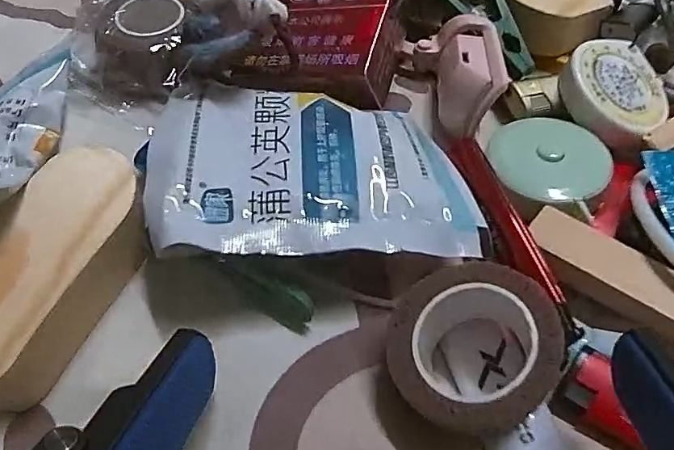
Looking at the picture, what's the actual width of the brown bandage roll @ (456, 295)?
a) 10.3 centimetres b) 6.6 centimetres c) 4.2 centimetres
c
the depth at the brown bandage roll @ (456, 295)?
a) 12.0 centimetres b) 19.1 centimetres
a
